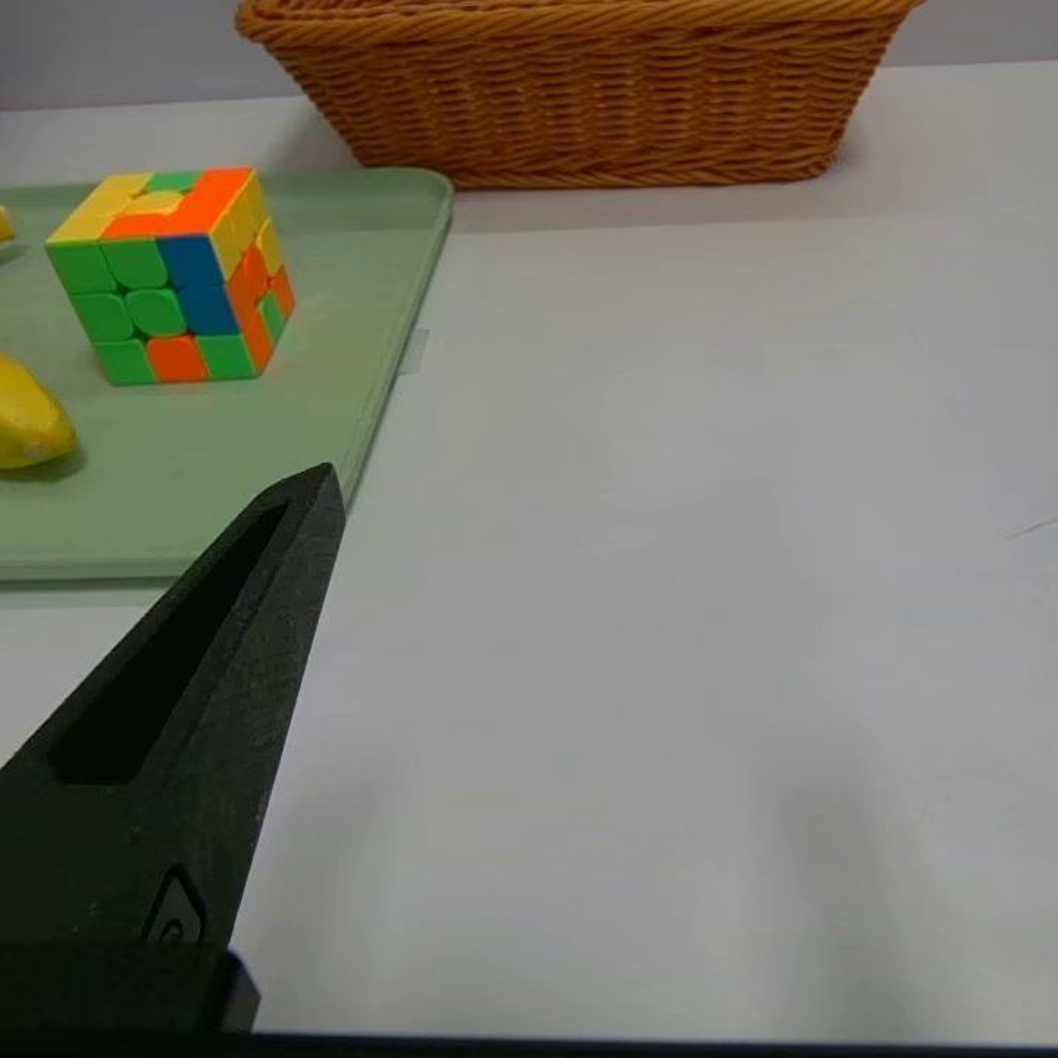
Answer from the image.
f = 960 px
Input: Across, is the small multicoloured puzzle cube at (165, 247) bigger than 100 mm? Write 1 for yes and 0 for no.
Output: 0
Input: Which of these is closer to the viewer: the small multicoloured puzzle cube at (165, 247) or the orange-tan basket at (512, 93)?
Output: small multicoloured puzzle cube
